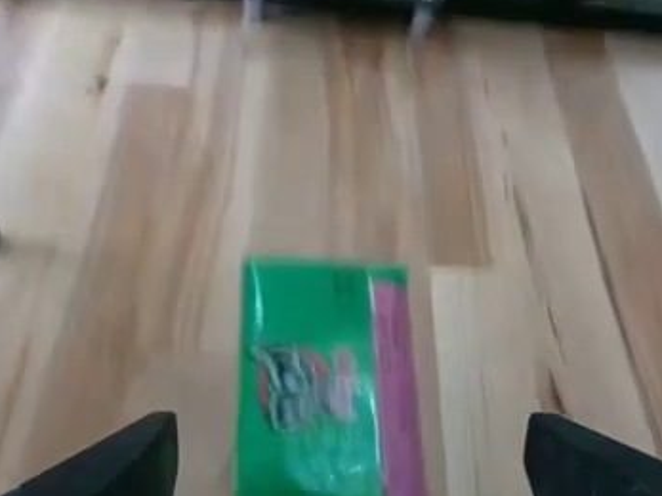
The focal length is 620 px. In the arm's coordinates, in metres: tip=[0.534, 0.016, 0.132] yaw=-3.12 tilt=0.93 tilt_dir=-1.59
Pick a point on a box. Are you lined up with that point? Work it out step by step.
Box: pixel (329, 426)
Where the gripper would land if lowered vertically: (350, 473)
Gap right in the image ≈ -0.004 m
Gap up in the image ≈ 0.009 m
Image right, in the arm's axes = (cos(yaw), sin(yaw)) = (cos(-3.12), sin(-3.12)) = (-1.000, -0.022)
Image up, in the arm's axes = (-sin(yaw), cos(yaw)) = (0.022, -1.000)
Move = gap right × image right + gap up × image up = -0.004 × (-1.000, -0.022) + 0.009 × (0.022, -1.000) = (0.004, -0.009) m
Target = tip + move = (0.534, 0.016) + (0.004, -0.009) = (0.538, 0.007) m
Distance to move = √(0.004² + (-0.009)²) = 0.010 m
Lined up (within 0.02 m)? 0.010 < 0.02, so yes
